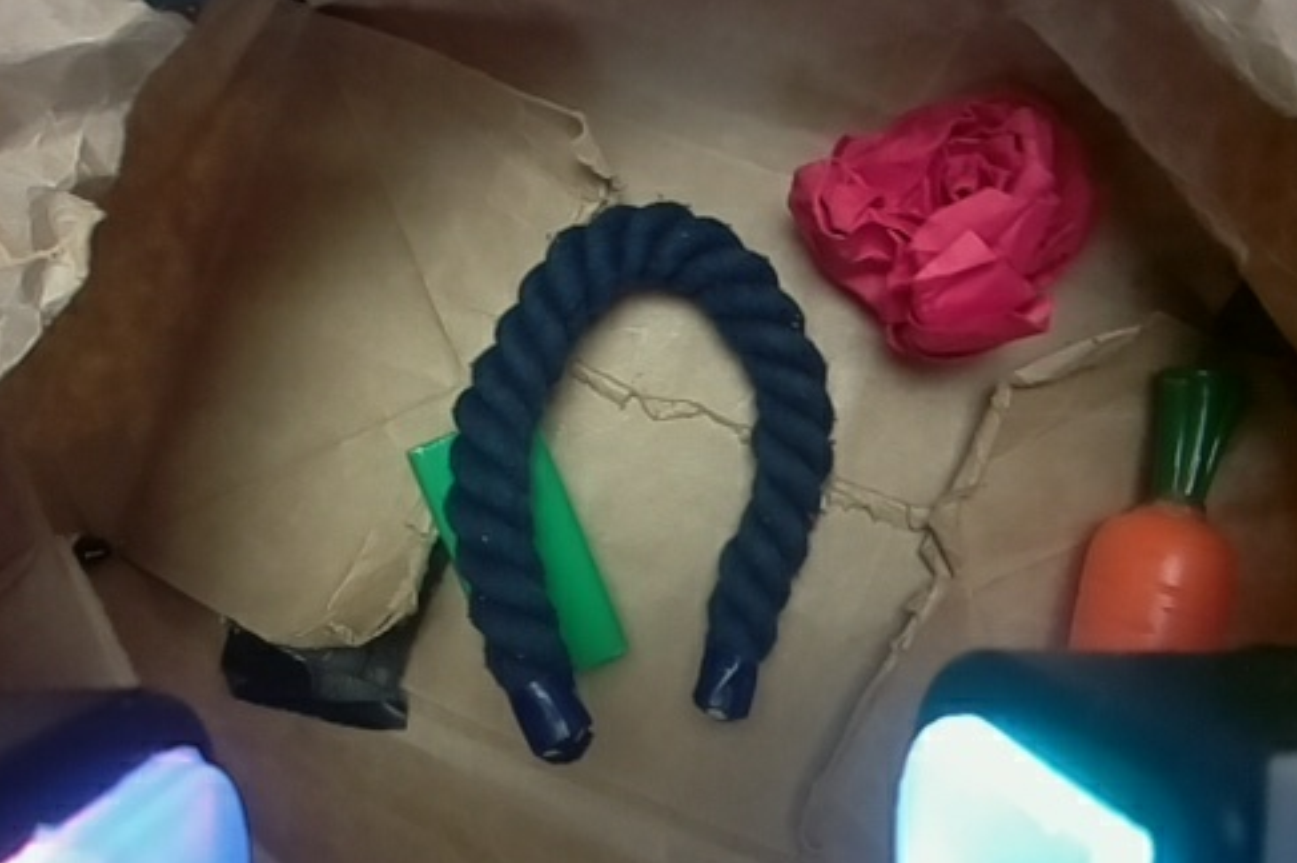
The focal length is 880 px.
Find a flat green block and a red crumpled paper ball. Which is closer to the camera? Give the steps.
Flat green block: at (568, 568), depth: about 19.9 cm
Red crumpled paper ball: at (944, 225), depth: about 15.7 cm
Comparison: 15.7 < 19.9
Closer: red crumpled paper ball
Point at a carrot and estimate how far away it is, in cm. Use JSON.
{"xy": [1157, 563], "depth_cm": 17.9}
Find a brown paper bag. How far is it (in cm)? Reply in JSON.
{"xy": [35, 262], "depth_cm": 12.9}
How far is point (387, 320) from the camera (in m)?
0.220
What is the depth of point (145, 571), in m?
0.228
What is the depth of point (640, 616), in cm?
21.3
